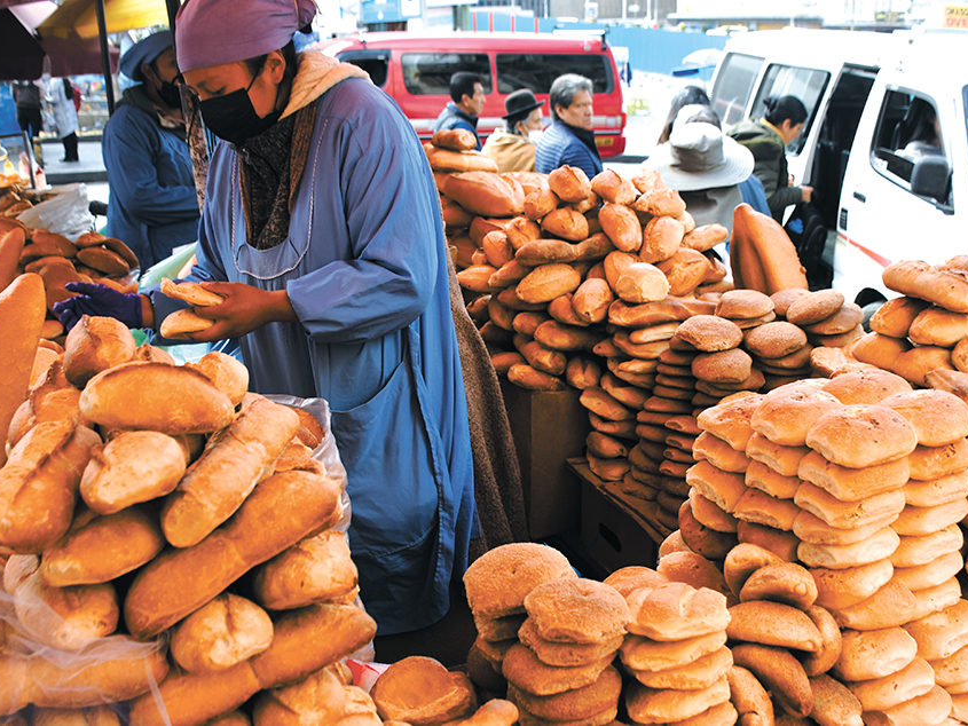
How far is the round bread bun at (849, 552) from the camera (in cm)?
149.6
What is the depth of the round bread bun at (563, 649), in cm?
120.8
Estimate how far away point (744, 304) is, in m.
2.73
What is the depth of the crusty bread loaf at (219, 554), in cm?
103.1
